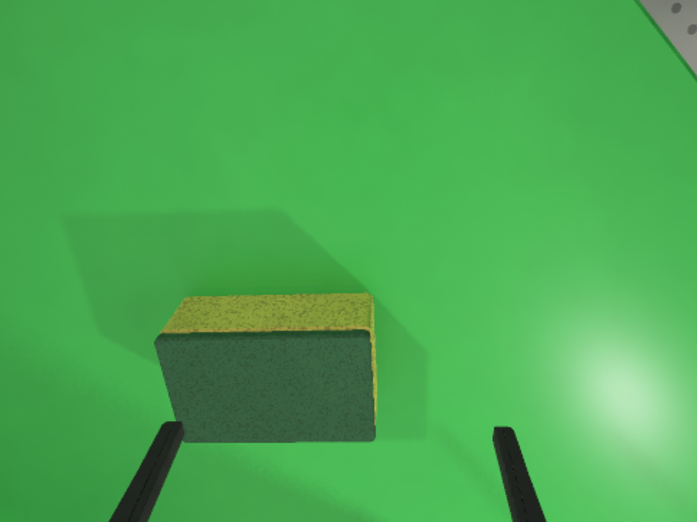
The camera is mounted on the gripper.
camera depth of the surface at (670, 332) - 26.0 centimeters
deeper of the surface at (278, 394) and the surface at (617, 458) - the surface at (617, 458)
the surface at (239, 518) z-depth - 34.2 centimeters
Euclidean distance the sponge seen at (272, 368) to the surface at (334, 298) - 4.6 centimeters
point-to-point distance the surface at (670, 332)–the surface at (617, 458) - 8.8 centimeters
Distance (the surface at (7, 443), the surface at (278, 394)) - 20.0 centimeters
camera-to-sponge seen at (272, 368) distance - 23.7 centimeters
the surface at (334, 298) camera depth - 25.7 centimeters
